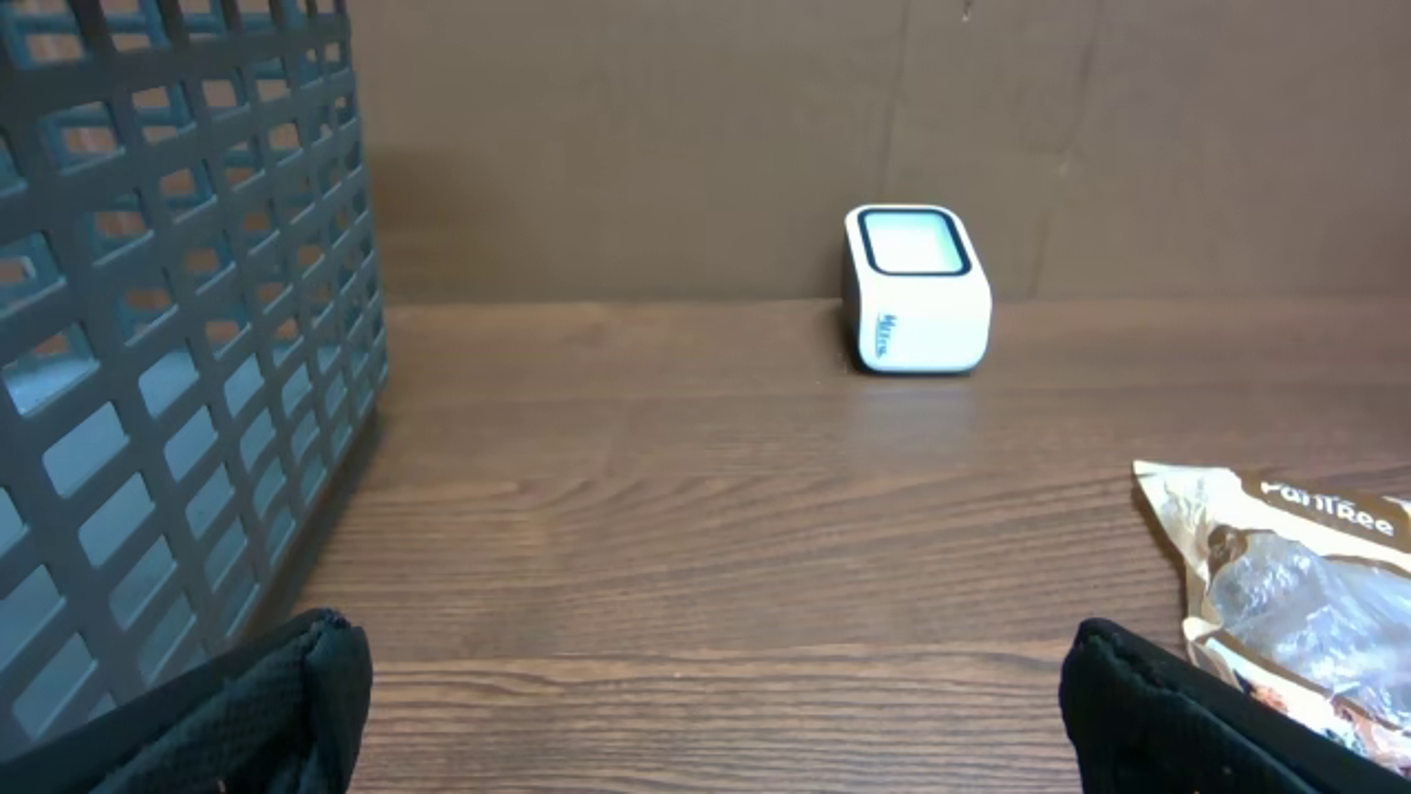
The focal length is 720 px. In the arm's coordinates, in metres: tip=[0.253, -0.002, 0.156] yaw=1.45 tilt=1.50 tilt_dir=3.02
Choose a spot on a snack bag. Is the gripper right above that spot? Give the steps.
Snack bag: at (1301, 576)
Going straight down, the gripper lands: below the picture
Gap right in the picture ~ 0.237 m
Gap up in the picture ~ 0.141 m
Picture right, in the arm's axes = (cos(yaw), sin(yaw)) = (cos(1.45), sin(1.45)) = (0.121, 0.993)
Picture up, in the arm's axes = (-sin(yaw), cos(yaw)) = (-0.993, 0.121)
Move = gap right * picture right + gap up * picture up = 0.237 * (0.121, 0.993) + 0.141 * (-0.993, 0.121) = (-0.111, 0.252) m
Goal = tip + move = (0.253, -0.002) + (-0.111, 0.252) = (0.142, 0.250) m
Length of the move = sqrt((-0.111)**2 + 0.252**2) = 0.275 m
Lined up (within 0.02 m)? 0.275 >= 0.02, so no
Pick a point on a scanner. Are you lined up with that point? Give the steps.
Scanner: at (920, 287)
Going straight down, the gripper lands: below the picture
Gap right in the picture ~ 0.146 m
Gap up in the picture ~ 0.389 m
Picture right, in the arm's axes = (cos(yaw), sin(yaw)) = (cos(1.45), sin(1.45)) = (0.121, 0.993)
Picture up, in the arm's axes = (-sin(yaw), cos(yaw)) = (-0.993, 0.121)
Move = gap right * picture right + gap up * picture up = 0.146 * (0.121, 0.993) + 0.389 * (-0.993, 0.121) = (-0.369, 0.192) m
Goal = tip + move = (0.253, -0.002) + (-0.369, 0.192) = (-0.116, 0.190) m
Length of the move = sqrt((-0.369)**2 + 0.192**2) = 0.416 m
Lined up (within 0.02 m)? 0.416 >= 0.02, so no
